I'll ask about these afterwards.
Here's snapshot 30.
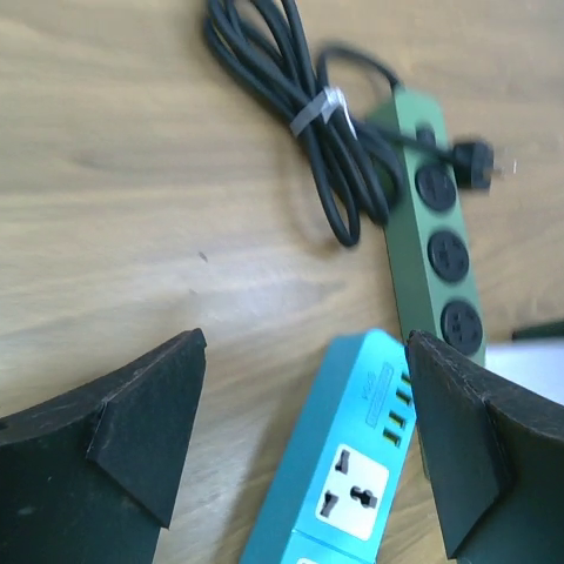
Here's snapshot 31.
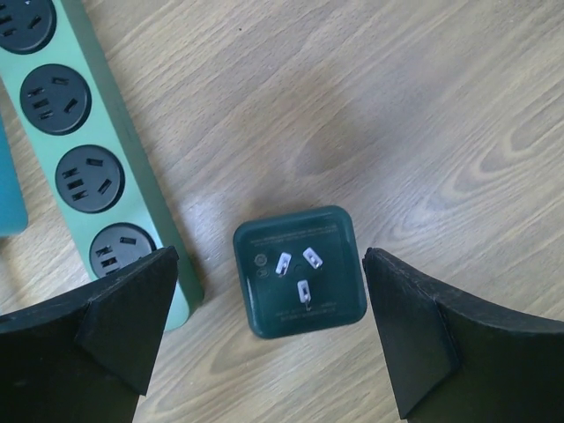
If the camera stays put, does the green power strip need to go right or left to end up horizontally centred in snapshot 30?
left
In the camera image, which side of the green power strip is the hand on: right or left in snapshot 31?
right
